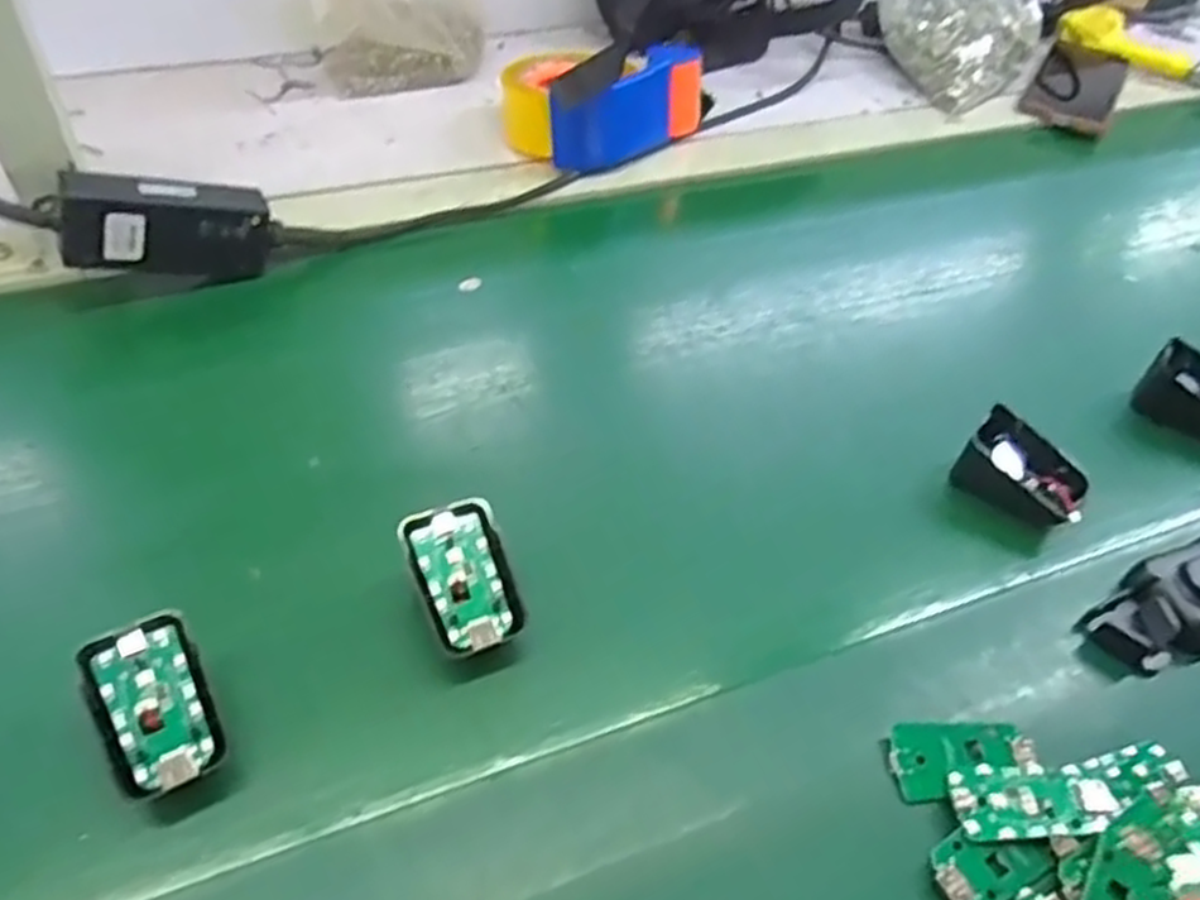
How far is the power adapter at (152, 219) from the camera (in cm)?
55.7
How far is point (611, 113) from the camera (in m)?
0.688
